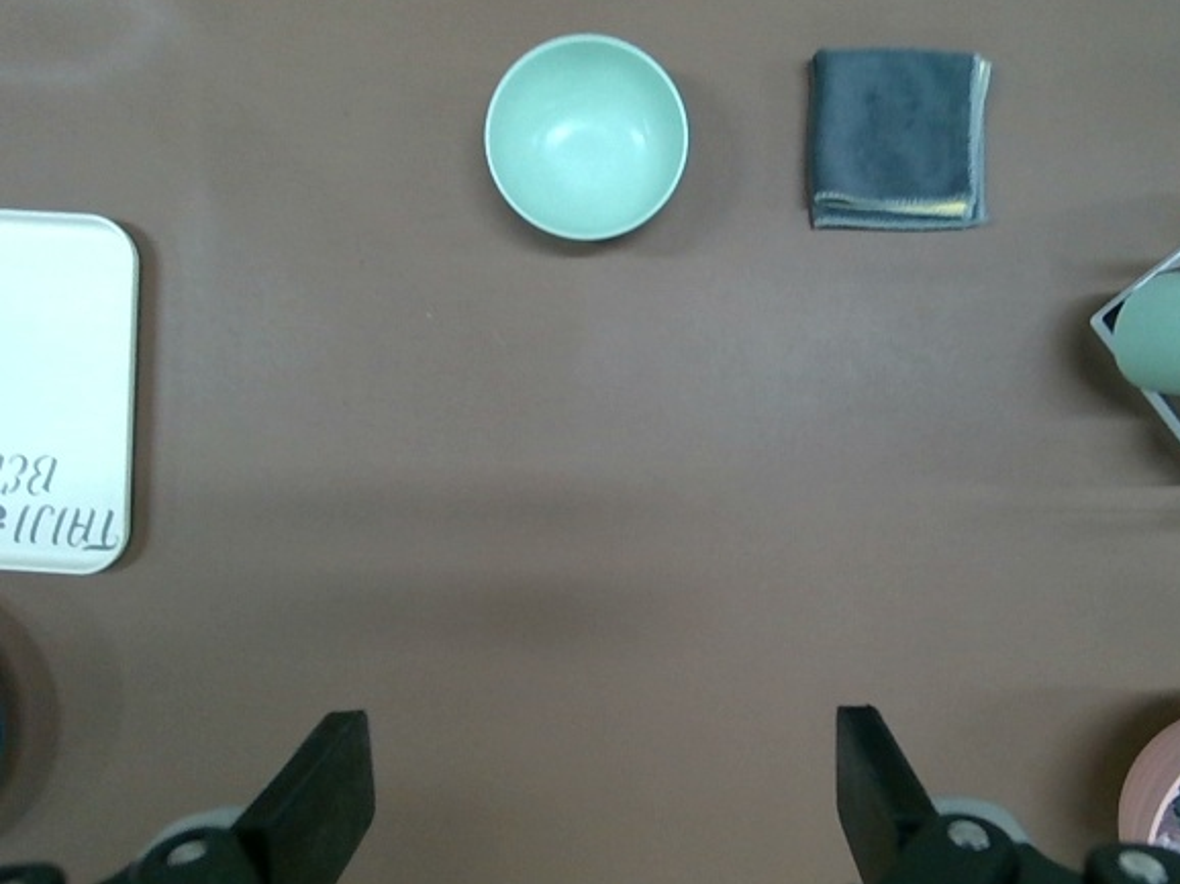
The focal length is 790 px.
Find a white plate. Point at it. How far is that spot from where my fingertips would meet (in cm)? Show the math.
Where the fingertips would meet: pixel (606, 719), depth ~ 16.4 cm
White plate: pixel (70, 270), depth ~ 58.3 cm
Ahead = object depth - fingertip depth = 58.3 - 16.4 = 41.9 cm
Right of the fingertips ~ -42.7 cm
Down from the fingertips ~ -18.0 cm
Distance = sqrt(ahead**2 + right**2 + down**2) = sqrt(41.9**2 + (-42.7)**2 + (-18.0)**2) = 62.5 cm
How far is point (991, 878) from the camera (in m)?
0.10
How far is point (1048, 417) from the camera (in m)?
0.57
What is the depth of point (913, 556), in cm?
57.6
